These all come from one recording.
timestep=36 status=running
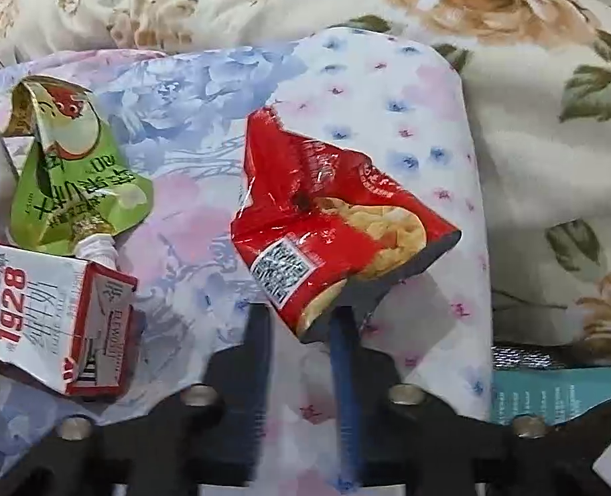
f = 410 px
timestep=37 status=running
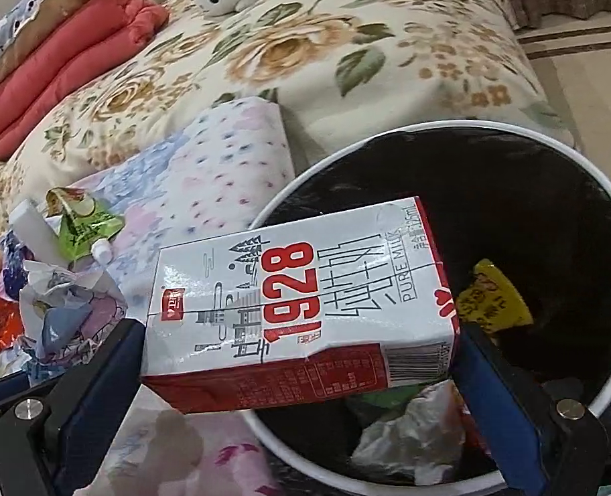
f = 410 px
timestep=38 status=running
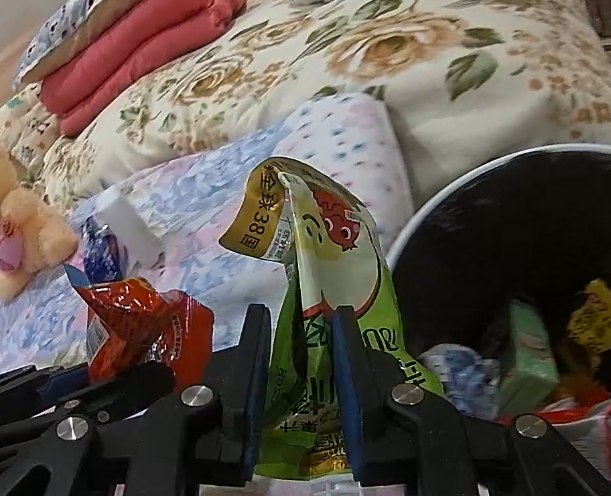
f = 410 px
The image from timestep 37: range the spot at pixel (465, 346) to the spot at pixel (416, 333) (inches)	0.7
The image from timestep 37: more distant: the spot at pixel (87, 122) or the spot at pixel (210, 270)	spot at pixel (87, 122)
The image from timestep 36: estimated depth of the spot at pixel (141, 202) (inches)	7.3
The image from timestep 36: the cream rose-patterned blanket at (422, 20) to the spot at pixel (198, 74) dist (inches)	6.5
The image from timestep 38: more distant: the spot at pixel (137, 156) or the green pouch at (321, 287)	spot at pixel (137, 156)
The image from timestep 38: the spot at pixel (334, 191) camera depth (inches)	5.8
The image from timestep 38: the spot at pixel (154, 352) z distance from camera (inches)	6.2
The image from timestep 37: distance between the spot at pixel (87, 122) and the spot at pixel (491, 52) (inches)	25.6
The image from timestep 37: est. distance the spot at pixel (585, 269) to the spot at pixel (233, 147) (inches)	12.4
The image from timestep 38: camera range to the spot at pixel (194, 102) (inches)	24.6
